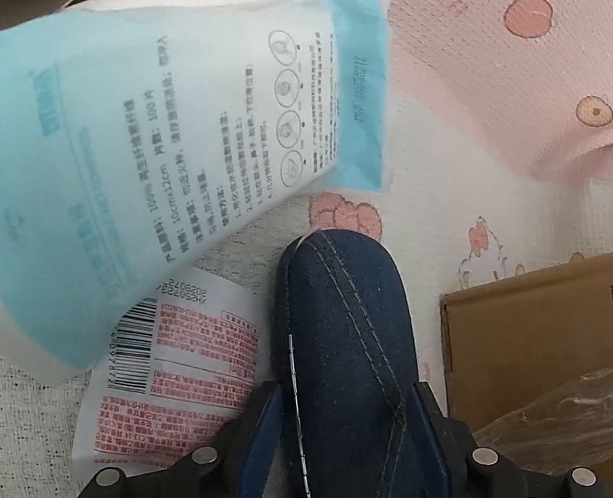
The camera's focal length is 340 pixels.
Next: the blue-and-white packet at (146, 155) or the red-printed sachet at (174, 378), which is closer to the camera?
blue-and-white packet

